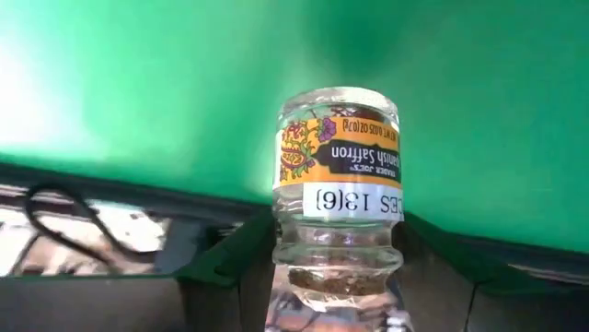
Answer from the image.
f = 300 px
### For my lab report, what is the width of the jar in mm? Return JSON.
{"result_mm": 39}

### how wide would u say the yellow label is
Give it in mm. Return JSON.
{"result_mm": 19}

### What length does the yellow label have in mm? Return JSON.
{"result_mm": 38}

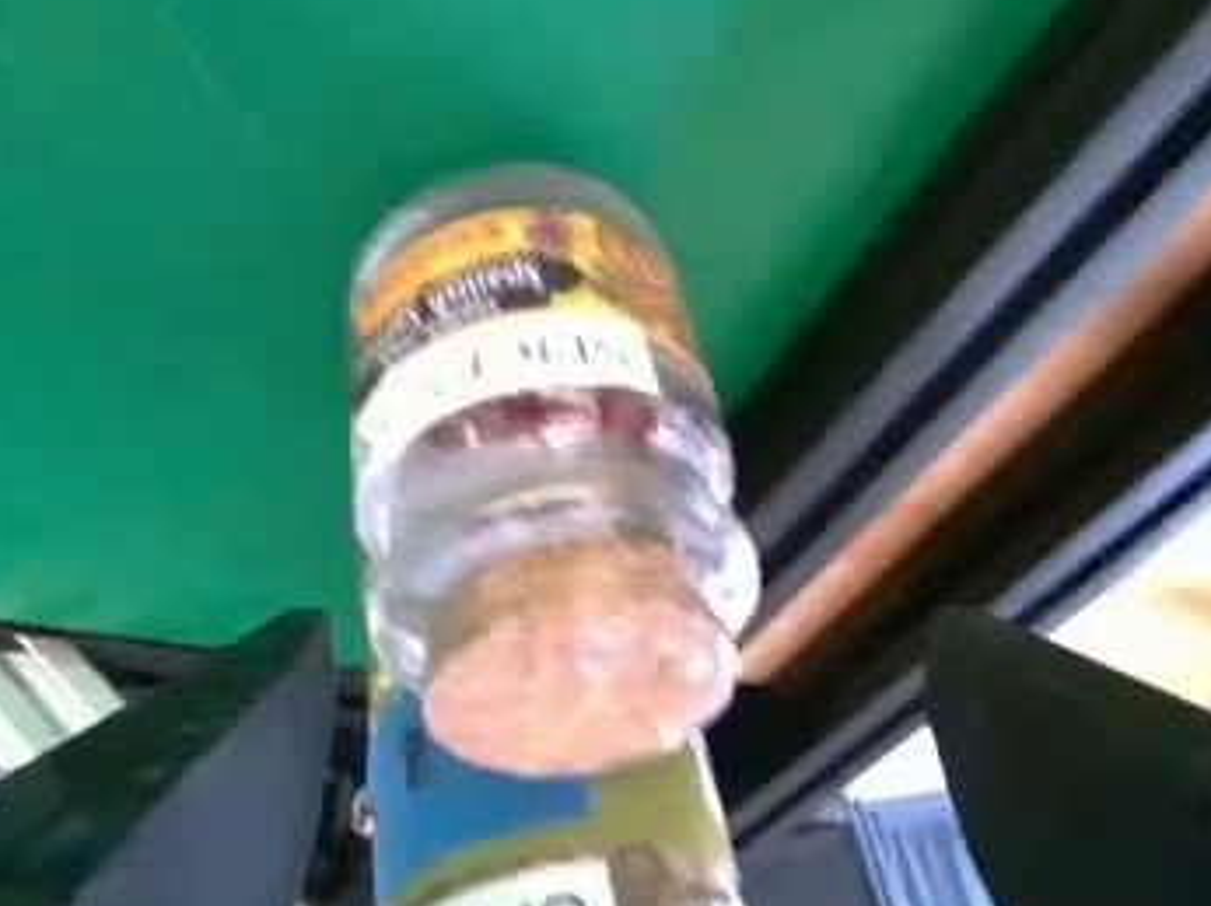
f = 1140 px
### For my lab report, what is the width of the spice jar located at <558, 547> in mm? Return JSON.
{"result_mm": 38}

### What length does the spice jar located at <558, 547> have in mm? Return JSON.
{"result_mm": 67}

